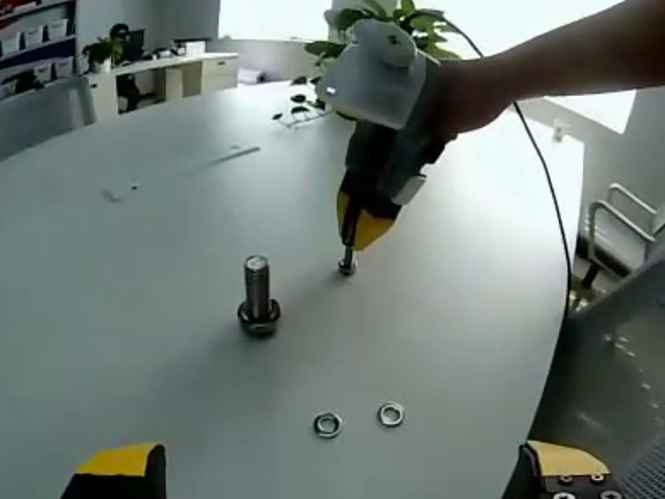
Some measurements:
1. Depth reading at the spot at (404,33)?
a. 20.4 centimeters
b. 10.0 centimeters
c. 41.7 centimeters
d. 85.1 centimeters
a.
2. What's the distance to the washers @ (325,426) from the camera position?
a. 22.2 centimeters
b. 48.4 centimeters
a.
3. how far apart the spot at (404,33) and the washers @ (325,426)
a. 87.9 centimeters
b. 48.4 centimeters
c. 26.7 centimeters
c.
4. Give me the direct distance from the spot at (219,125) to the spot at (296,424).
a. 73.5 centimeters
b. 152.8 centimeters
a.
5. Tell me the distance from the viewpoint to the spot at (619,364).
a. 13.6 centimeters
b. 46.7 centimeters
c. 86.7 centimeters
d. 25.2 centimeters
d.
6. Does the camera see the spot at (57,202) at a greater distance than the spot at (226,291)?
a. No
b. Yes
b.
